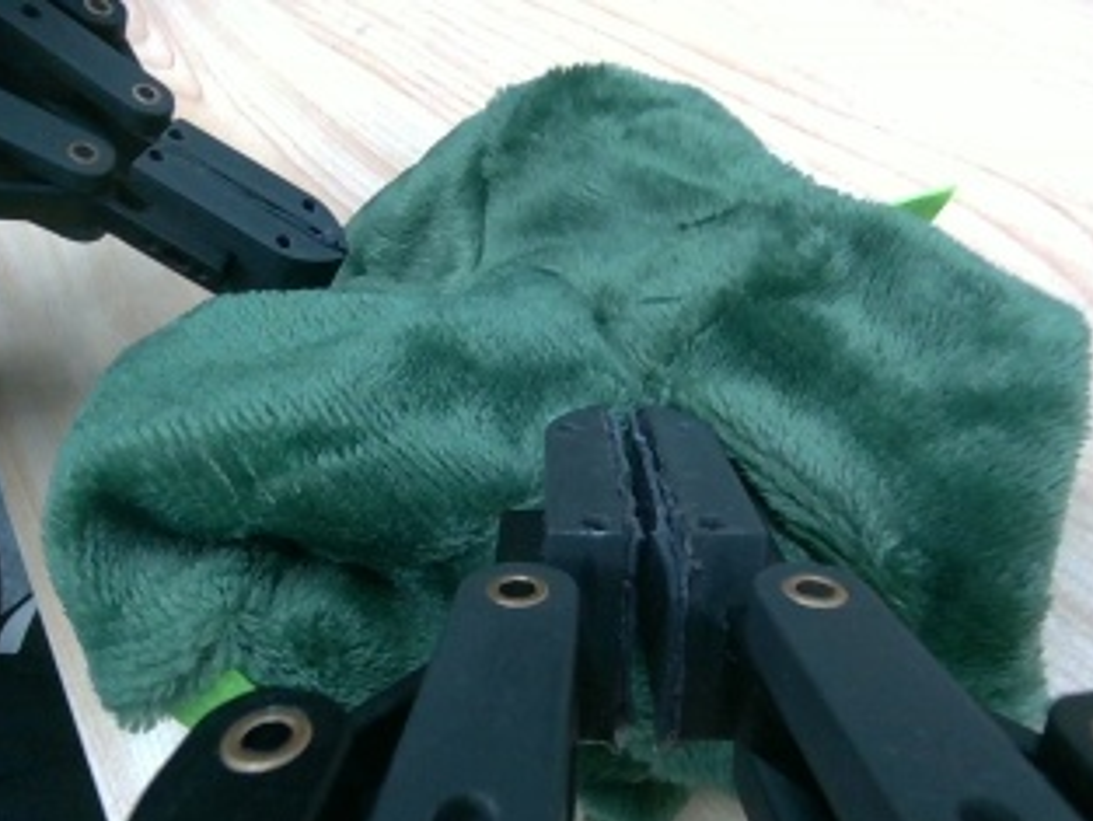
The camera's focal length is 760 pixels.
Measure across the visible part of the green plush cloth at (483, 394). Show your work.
True span ≈ 13.8 cm
Edges: (91, 398), (1083, 390)
Span in the image = √((1083 − 91)² + (398 − 390)²) = 992 px
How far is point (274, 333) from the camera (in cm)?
10.7
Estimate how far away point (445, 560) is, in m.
0.10
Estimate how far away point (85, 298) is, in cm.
26.9
